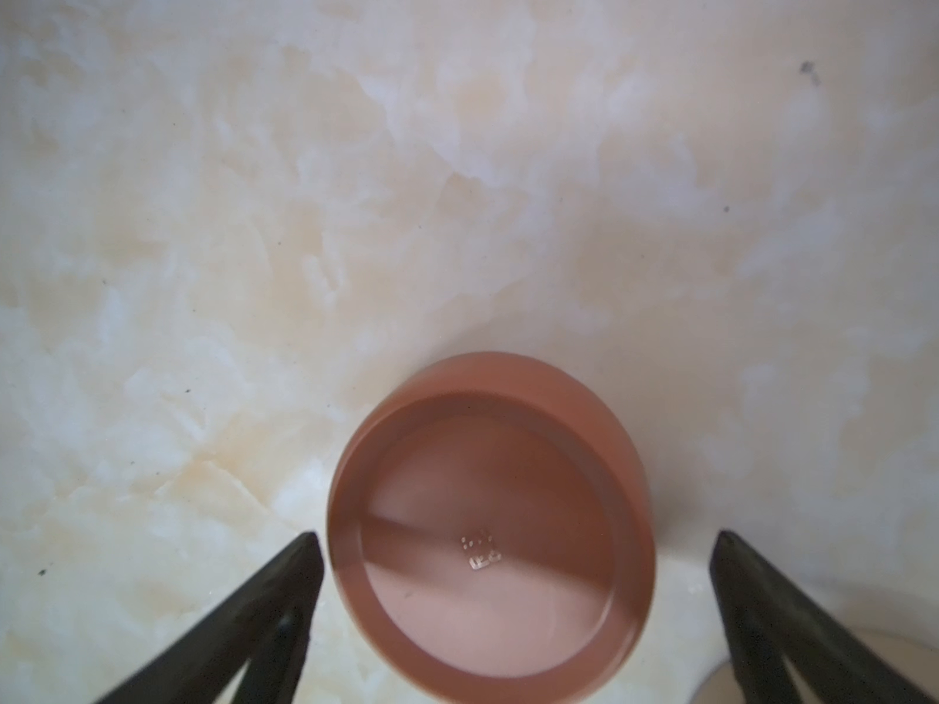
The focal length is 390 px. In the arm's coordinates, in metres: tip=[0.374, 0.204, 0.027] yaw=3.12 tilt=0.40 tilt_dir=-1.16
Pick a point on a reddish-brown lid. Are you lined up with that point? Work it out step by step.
Reddish-brown lid: at (490, 534)
Spot straight below the gripper: (517, 562)
Error right in the picture ~ -0.006 m
Error up in the picture ~ 0.010 m
Picture right, in the arm's axes = (cos(yaw), sin(yaw)) = (cos(3.12), sin(3.12)) = (-1.000, 0.022)
Picture up, in the arm's axes = (-sin(yaw), cos(yaw)) = (-0.022, -1.000)
Move = error right * picture right + error up * picture up = -0.006 * (-1.000, 0.022) + 0.010 * (-0.022, -1.000) = (0.006, -0.010) m
Target = tip + move = (0.374, 0.204) + (0.006, -0.010) = (0.380, 0.194) m
Distance to move = sqrt(0.006**2 + (-0.010)**2) = 0.012 m
Lined up (within 0.02 m)? 0.012 < 0.02, so yes
